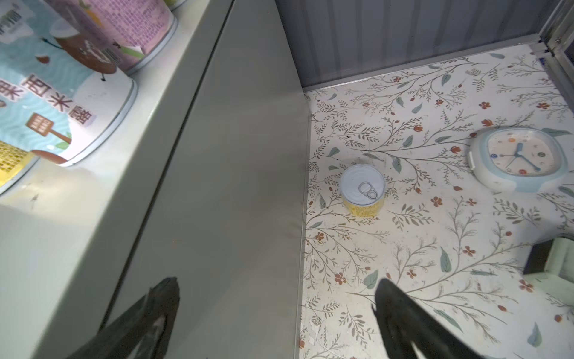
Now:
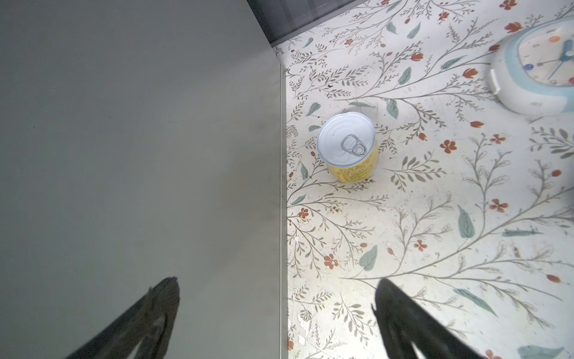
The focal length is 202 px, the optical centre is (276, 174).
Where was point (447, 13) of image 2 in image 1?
[442, 101]
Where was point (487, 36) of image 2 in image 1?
[469, 125]
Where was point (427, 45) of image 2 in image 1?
[426, 122]
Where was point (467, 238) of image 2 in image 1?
[446, 272]
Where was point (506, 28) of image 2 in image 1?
[482, 122]
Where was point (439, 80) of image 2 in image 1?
[433, 150]
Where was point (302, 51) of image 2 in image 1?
[327, 103]
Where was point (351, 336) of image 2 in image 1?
[353, 340]
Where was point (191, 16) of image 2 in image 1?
[270, 86]
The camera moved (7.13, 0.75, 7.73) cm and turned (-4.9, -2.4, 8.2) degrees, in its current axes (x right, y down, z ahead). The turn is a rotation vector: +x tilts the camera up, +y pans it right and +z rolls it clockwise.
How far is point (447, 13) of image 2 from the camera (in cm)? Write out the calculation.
Match in image 1: (442, 101)
Lens distortion: small, but non-square pixels can throw off triangulation
Estimated depth ~ 31.5 cm
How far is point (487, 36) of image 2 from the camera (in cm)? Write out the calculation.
Match in image 1: (469, 125)
Lens distortion: small, but non-square pixels can throw off triangulation
Estimated depth ~ 27.8 cm
